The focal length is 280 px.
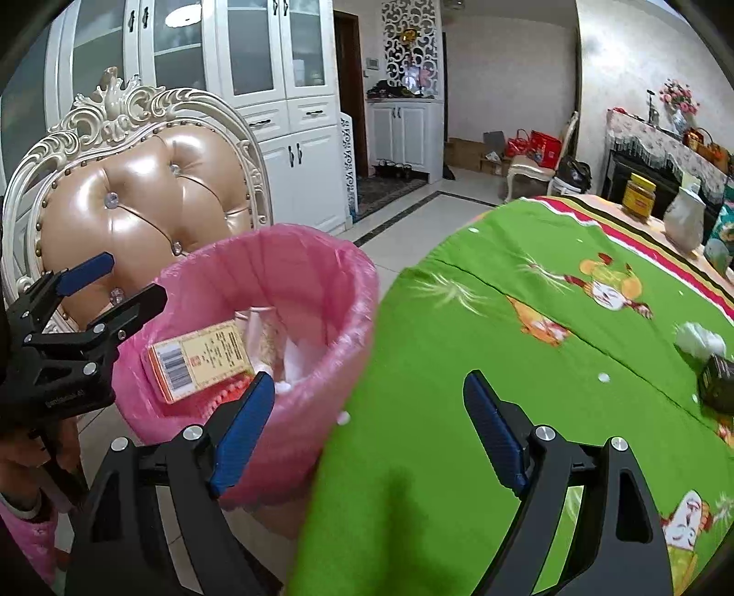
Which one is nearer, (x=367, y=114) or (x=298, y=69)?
(x=298, y=69)

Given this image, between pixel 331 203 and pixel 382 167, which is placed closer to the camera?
pixel 331 203

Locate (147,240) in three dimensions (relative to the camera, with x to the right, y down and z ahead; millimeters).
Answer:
(-302, -84, 290)

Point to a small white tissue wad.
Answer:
(700, 339)

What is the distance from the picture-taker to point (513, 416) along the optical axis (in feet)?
0.257

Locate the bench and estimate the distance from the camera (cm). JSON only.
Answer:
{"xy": [528, 349], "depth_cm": 19.6}

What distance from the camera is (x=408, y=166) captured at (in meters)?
2.944

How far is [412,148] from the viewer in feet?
9.122

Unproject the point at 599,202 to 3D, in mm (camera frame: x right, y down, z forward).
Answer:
(557, -244, 483)

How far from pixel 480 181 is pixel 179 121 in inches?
133.05

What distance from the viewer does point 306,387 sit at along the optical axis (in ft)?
0.460

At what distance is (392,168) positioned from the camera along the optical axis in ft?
10.029

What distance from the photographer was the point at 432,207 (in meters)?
2.381

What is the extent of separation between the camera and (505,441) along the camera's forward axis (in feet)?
0.232

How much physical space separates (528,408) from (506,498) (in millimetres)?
65

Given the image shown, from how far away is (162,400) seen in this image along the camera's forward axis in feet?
0.585

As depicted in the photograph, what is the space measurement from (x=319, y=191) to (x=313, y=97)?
0.621 metres

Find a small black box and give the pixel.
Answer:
[718, 383]

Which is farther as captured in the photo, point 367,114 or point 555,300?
point 367,114

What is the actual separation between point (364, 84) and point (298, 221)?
222.0 cm
